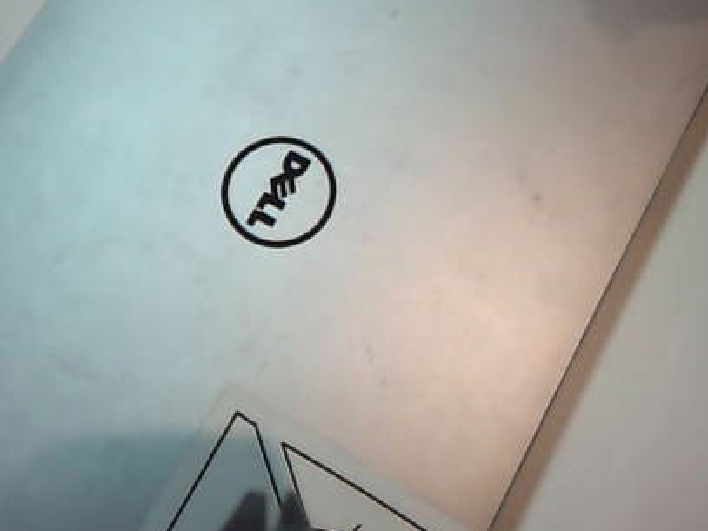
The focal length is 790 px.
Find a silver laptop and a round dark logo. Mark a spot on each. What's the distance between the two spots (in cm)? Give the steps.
Silver laptop: at (277, 220), depth ≈ 27.2 cm
Round dark logo: at (277, 185), depth ≈ 27.5 cm
Difference in the image plane ≈ 1.2 cm
Depth difference = 27.5 − 27.2 = 0.3 cm
Total distance = √(difference in the image plane² + depth difference²) = √(1.2² + 0.3²) = 1.2 cm
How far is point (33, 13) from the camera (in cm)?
31.7
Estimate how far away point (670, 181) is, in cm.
29.1
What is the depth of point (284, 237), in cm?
27.0
